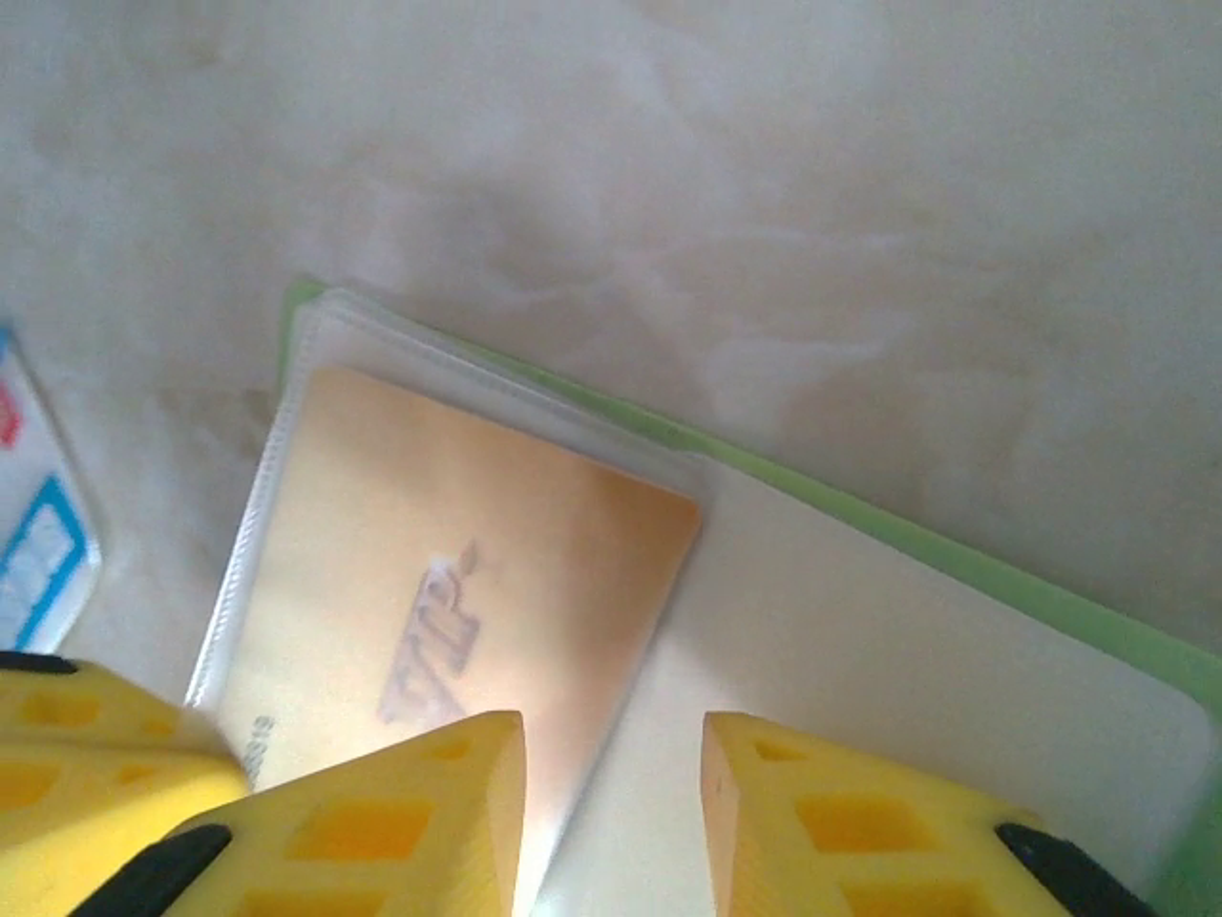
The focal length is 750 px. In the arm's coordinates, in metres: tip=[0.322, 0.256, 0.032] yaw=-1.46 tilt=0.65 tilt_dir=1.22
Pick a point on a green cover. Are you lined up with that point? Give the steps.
Green cover: pixel (1070, 612)
Going straight down, the gripper lands at: (695, 686)
Offset right in the picture ≈ 0.047 m
Offset up in the picture ≈ 0.021 m
Picture right, in the arm's axes = (cos(yaw), sin(yaw)) = (cos(-1.46), sin(-1.46)) = (0.111, -0.994)
Picture up, in the arm's axes = (-sin(yaw), cos(yaw)) = (0.994, 0.111)
Move = offset right * picture right + offset up * picture up = 0.047 * (0.111, -0.994) + 0.021 * (0.994, 0.111) = (0.026, -0.044) m
Target = tip + move = (0.322, 0.256) + (0.026, -0.044) = (0.348, 0.212) m
Distance to move = sqrt(0.026^2 + (-0.044)^2) = 0.051 m
Lined up (within 0.02 m)? 0.051 >= 0.02, so no
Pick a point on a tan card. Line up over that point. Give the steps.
Tan card: pixel (478, 574)
Going straight down, the gripper lands at: (695, 686)
Offset right in the picture ≈ -0.036 m
Offset up in the picture ≈ 0.013 m
Picture right, in the arm's axes = (cos(yaw), sin(yaw)) = (cos(-1.46), sin(-1.46)) = (0.111, -0.994)
Picture up, in the arm's axes = (-sin(yaw), cos(yaw)) = (0.994, 0.111)
Move = offset right * picture right + offset up * picture up = -0.036 * (0.111, -0.994) + 0.013 * (0.994, 0.111) = (0.009, 0.037) m
Target = tip + move = (0.322, 0.256) + (0.009, 0.037) = (0.331, 0.293) m
Distance to move = sqrt(0.009^2 + 0.037^2) = 0.038 m
Lined up to begin with (within 0.02 m)? 0.038 >= 0.02, so no
